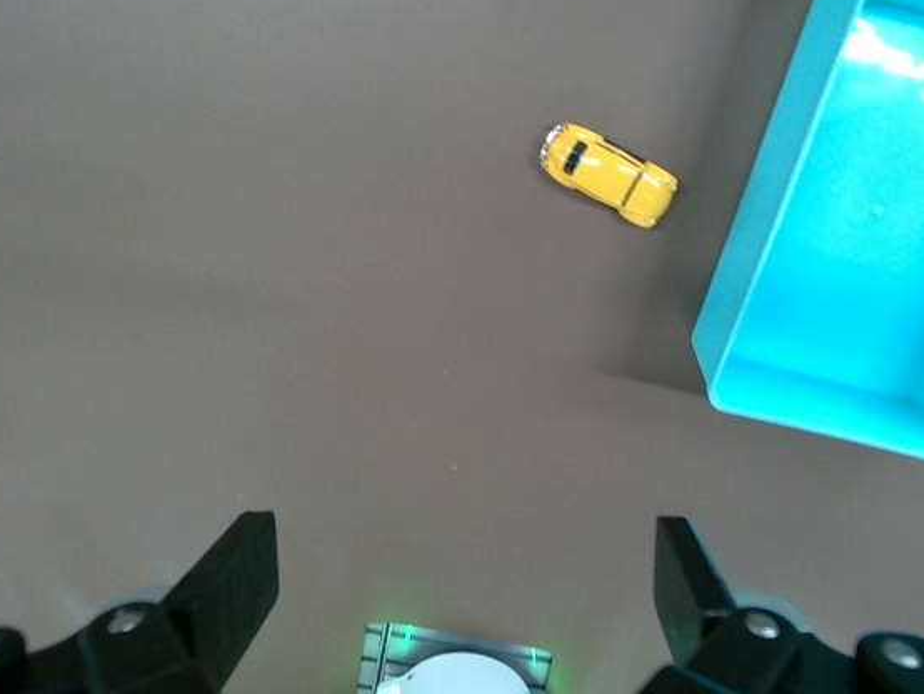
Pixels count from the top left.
Do you need to move left to be aligned with the yellow beetle car?
a. No b. Yes
=> a
Looking at this frame, should the TCP go left to align with the turquoise bin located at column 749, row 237?
a. No b. Yes
=> a
What is the remaining forward travel for the fingers to reach the yellow beetle car?
a. 19.7 centimetres b. 34.5 centimetres
=> b
For this image, determine the depth of the turquoise bin.
a. 46.7 centimetres b. 30.0 centimetres c. 12.4 centimetres d. 19.3 centimetres
=> a
